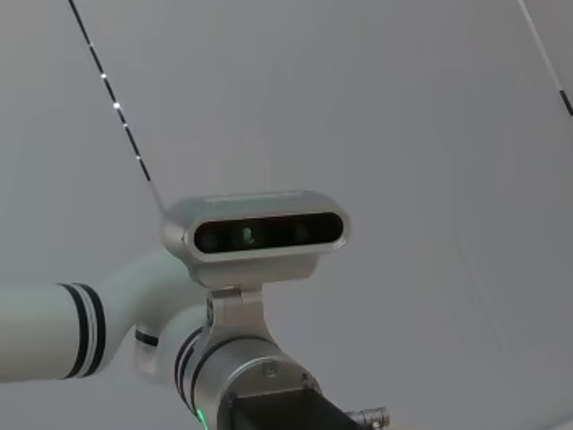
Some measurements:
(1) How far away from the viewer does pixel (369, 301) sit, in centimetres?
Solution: 94.9 cm
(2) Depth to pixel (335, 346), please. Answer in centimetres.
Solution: 94.4 cm
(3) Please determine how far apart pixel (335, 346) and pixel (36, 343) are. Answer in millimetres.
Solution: 447 mm
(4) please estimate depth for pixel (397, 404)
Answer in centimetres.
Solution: 95.2 cm
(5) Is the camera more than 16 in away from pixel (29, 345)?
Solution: yes
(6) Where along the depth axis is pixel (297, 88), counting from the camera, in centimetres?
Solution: 94.2 cm
